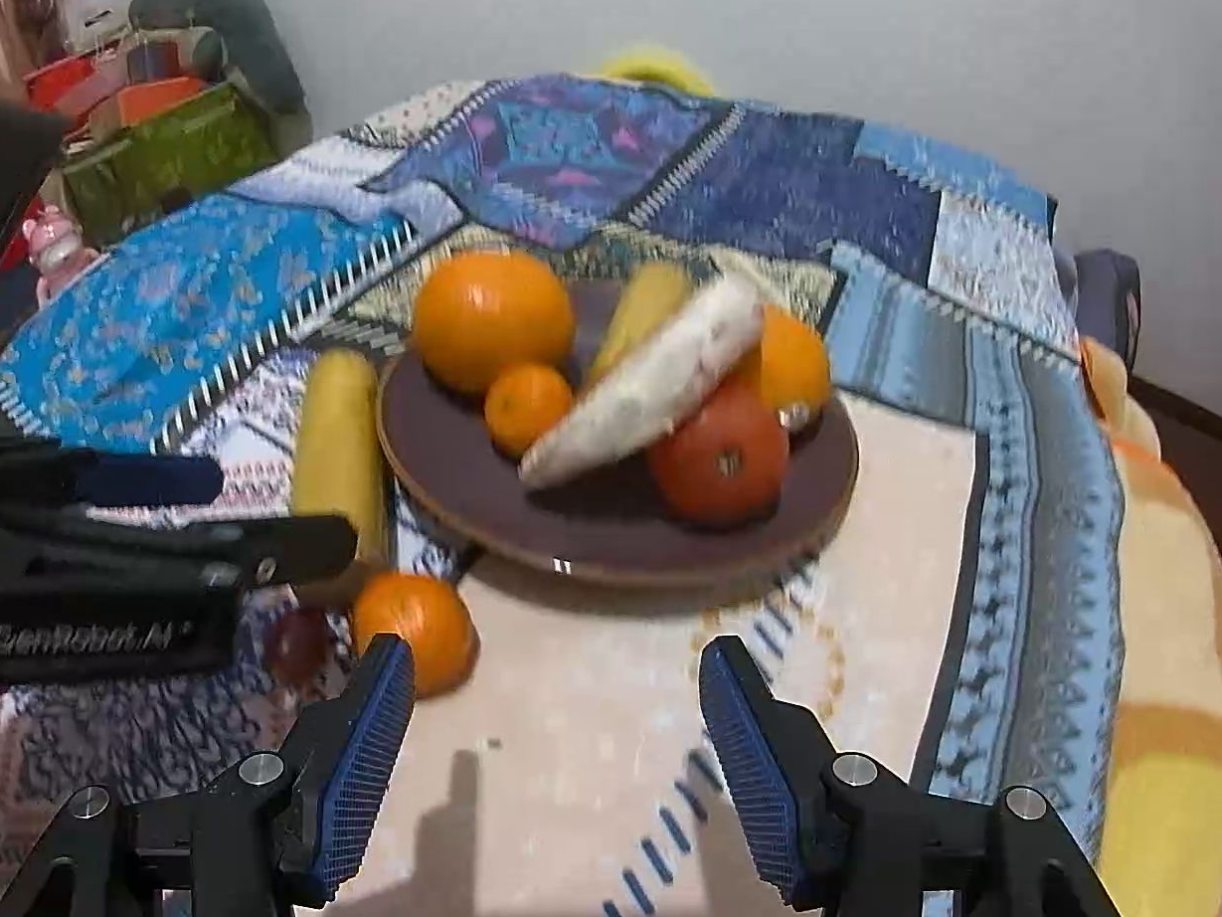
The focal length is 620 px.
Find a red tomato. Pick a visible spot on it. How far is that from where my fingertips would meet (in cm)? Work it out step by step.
Where the fingertips would meet: pixel (557, 670), depth ≈ 12.9 cm
Red tomato: pixel (717, 472), depth ≈ 18.7 cm
Forward = object depth - fingertip depth = 18.7 - 12.9 = 5.8 cm
Right of the fingertips ≈ 5.0 cm
Down from the fingertips ≈ -4.5 cm
Distance = sqrt(forward^2 + right^2 + down^2) = sqrt(5.8^2 + 5.0^2 + (-4.5)^2) = 8.9 cm
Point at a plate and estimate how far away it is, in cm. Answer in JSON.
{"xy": [601, 526], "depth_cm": 21.0}
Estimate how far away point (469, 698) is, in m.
0.178
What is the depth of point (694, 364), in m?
0.175
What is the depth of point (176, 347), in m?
0.297
